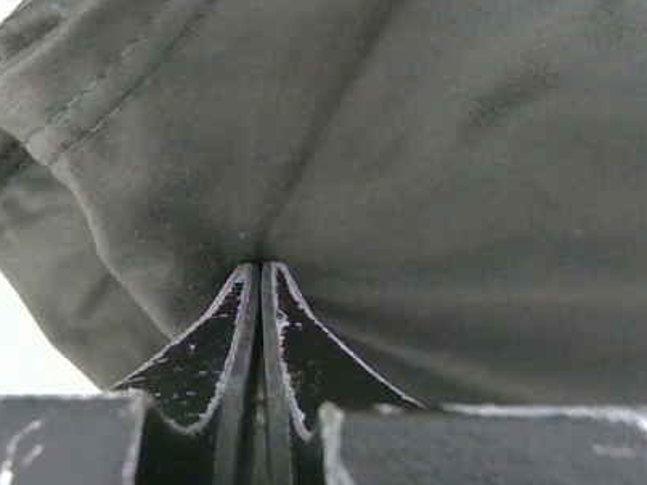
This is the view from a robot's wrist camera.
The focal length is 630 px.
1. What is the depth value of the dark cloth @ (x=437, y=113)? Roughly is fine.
About 5 inches
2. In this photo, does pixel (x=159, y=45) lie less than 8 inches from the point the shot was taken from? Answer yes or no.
Yes
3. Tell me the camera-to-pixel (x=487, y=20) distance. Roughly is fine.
About 5 inches
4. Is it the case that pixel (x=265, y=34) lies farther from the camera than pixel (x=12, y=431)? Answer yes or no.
Yes
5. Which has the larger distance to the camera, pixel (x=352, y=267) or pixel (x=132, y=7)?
Pixel (x=352, y=267)
